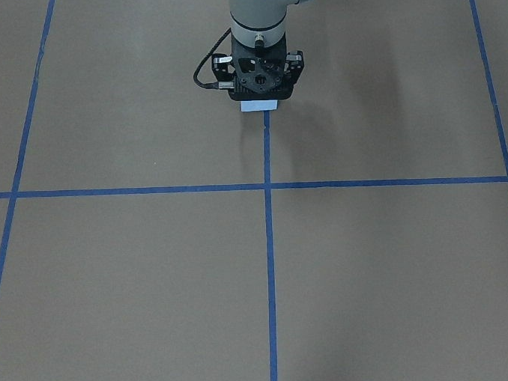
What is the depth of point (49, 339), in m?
0.73
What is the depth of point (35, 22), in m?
0.94
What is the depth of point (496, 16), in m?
1.00
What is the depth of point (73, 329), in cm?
73.1
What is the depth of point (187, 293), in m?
0.76
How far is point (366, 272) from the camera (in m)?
0.78
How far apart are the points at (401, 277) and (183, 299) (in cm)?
32.5
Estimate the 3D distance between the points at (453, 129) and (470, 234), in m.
0.18
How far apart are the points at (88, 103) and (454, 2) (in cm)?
70.2
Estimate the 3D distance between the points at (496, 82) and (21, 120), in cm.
82.0
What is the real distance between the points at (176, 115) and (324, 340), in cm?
42.9
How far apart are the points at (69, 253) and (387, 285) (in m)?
0.48
